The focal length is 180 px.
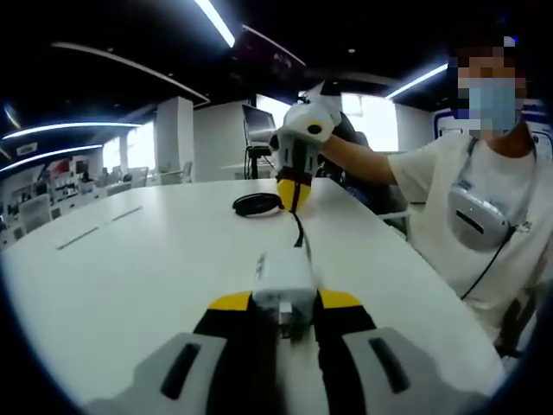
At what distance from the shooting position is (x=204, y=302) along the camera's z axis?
0.122 metres

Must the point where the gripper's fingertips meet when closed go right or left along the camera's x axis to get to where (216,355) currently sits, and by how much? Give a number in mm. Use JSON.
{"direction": "left", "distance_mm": 21}

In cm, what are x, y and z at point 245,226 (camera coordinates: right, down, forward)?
(-5.4, 3.1, 27.7)

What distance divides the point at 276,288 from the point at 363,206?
1.047 feet

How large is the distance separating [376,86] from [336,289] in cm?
527.0

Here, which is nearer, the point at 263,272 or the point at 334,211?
the point at 263,272

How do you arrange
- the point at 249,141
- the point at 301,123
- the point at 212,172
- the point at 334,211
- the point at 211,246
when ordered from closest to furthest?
the point at 211,246
the point at 301,123
the point at 334,211
the point at 249,141
the point at 212,172

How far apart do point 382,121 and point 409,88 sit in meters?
1.383

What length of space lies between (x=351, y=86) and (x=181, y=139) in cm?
454.9

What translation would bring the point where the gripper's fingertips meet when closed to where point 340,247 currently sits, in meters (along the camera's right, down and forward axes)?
(0.072, -0.003, 0.077)

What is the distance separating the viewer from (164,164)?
3.716 metres

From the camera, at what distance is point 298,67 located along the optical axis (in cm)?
97.4

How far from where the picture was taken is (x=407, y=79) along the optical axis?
2.675 meters

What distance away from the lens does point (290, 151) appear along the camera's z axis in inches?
12.13

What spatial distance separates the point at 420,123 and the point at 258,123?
593.7 centimetres

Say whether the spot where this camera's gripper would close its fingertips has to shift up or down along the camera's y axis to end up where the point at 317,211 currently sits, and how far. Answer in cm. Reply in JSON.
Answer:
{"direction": "up", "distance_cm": 4.2}

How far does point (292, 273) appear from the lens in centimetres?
10.4

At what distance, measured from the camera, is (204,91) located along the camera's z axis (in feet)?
12.407

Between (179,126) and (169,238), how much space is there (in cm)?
448.4

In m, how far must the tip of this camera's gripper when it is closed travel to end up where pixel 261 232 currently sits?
0.134

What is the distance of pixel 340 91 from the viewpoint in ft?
13.295

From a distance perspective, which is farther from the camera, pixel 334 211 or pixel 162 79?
pixel 162 79

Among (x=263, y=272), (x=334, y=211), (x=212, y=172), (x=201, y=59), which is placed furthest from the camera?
(x=212, y=172)

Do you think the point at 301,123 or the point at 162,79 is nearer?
the point at 301,123

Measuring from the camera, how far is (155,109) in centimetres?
361.9

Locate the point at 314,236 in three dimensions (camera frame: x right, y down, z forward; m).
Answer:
(0.043, 0.039, 0.234)

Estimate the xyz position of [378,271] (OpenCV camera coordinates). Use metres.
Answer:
(0.094, 0.061, 0.148)
